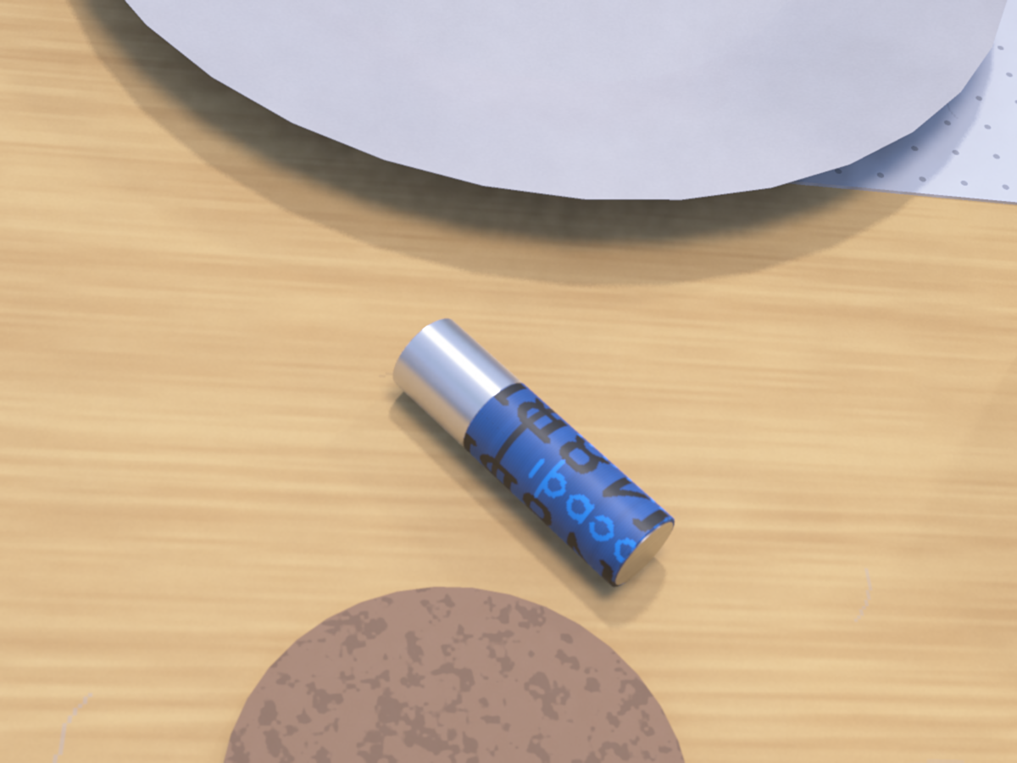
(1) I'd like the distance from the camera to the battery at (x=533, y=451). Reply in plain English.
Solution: The scene depth at the battery at (x=533, y=451) is 309 mm.
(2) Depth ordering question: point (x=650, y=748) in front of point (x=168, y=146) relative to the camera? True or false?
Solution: True
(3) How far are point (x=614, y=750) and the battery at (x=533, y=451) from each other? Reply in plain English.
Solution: Between point (x=614, y=750) and the battery at (x=533, y=451), the distance is 61 mm.
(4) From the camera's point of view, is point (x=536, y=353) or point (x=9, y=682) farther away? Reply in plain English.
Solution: Checking point (x=9, y=682) against point (x=536, y=353), the farther from the camera turns out to be point (x=536, y=353).
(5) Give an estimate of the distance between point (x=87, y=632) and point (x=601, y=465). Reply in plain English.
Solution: The actual distance between point (x=87, y=632) and point (x=601, y=465) is close to 104 mm.
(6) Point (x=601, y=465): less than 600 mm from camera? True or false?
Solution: True
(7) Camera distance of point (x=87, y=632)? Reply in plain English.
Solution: The camera sees point (x=87, y=632) at a depth of 289 mm.
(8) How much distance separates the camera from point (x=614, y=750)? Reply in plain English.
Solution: The depth of point (x=614, y=750) is 286 mm.
